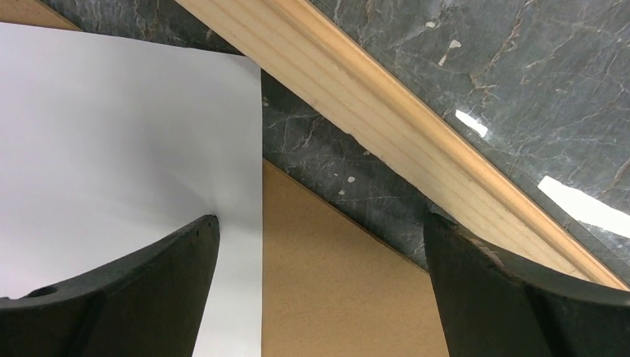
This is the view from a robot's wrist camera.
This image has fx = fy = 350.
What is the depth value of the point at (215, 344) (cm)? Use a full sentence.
The point at (215, 344) has a depth from the camera of 20.4 centimetres.
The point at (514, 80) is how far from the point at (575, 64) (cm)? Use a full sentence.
The Euclidean distance from the point at (575, 64) to the point at (514, 80) measures 1.9 centimetres.
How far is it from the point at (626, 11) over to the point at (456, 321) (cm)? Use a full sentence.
From the point at (626, 11) to the point at (456, 321) it is 10.7 centimetres.
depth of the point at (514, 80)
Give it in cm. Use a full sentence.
Looking through the camera, the point at (514, 80) is about 11.6 centimetres away.
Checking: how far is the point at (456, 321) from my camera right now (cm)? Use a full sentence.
The distance between the camera and the point at (456, 321) comes out to 11.0 centimetres.
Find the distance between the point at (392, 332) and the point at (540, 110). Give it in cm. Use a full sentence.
The actual distance between the point at (392, 332) and the point at (540, 110) is close to 12.9 centimetres.
